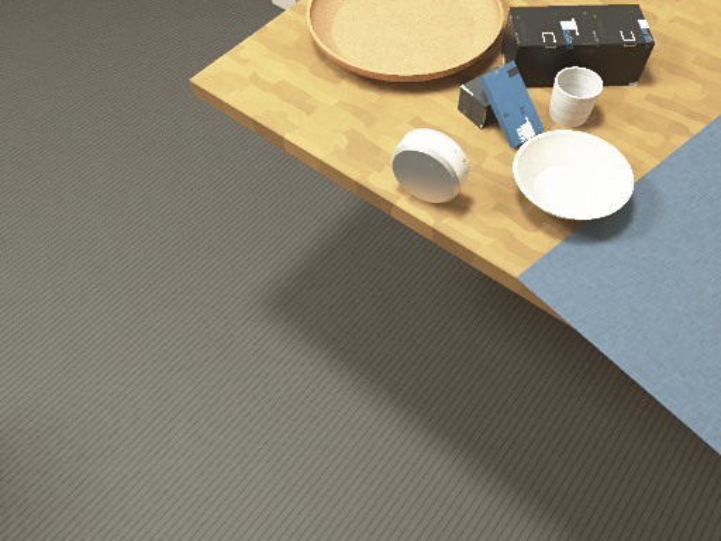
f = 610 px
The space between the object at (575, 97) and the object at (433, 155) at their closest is 16.9 cm.
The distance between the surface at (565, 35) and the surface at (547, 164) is 17.6 cm.
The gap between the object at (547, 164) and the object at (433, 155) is 5.1 cm.
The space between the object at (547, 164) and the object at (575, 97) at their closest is 4.3 cm.
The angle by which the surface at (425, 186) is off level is 90 degrees.
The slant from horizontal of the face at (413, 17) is 0 degrees.
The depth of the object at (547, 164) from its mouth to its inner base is 3.1 cm.
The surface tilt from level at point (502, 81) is 40 degrees.
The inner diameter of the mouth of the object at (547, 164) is 12.3 cm.
